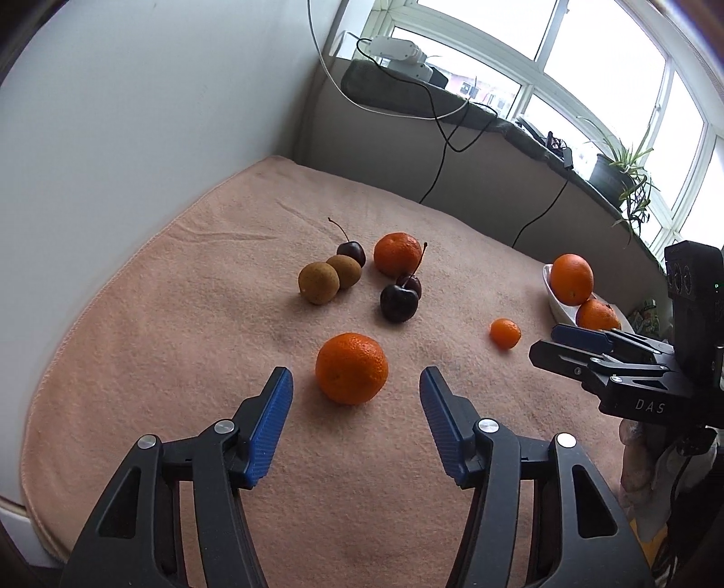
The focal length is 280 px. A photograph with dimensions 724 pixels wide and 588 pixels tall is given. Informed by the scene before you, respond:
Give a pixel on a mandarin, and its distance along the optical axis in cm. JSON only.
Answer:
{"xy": [351, 367], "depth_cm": 12.6}

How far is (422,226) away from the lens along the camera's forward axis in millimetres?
329

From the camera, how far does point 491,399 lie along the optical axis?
168mm

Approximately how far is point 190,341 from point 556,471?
169 mm

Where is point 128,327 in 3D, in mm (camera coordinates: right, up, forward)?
(-131, -15, 119)

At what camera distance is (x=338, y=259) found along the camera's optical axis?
19.8cm

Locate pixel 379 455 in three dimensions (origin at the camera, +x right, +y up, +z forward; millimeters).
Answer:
(12, -76, 122)

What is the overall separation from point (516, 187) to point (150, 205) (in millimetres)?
586

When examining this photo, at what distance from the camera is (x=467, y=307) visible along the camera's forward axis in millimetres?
239

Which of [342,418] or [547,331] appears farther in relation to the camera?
[547,331]

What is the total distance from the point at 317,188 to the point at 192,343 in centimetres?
25.2

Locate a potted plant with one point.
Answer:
(619, 167)

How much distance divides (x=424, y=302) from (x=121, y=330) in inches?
8.73

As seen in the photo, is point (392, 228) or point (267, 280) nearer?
point (267, 280)

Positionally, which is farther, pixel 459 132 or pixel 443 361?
pixel 459 132

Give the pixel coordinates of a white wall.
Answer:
(135,113)

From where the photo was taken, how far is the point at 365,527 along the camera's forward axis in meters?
0.09

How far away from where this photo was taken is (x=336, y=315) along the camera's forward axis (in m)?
0.18

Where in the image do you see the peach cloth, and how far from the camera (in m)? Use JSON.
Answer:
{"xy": [180, 281], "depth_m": 0.158}

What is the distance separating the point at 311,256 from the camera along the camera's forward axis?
22.4 centimetres

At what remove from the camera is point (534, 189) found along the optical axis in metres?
0.46
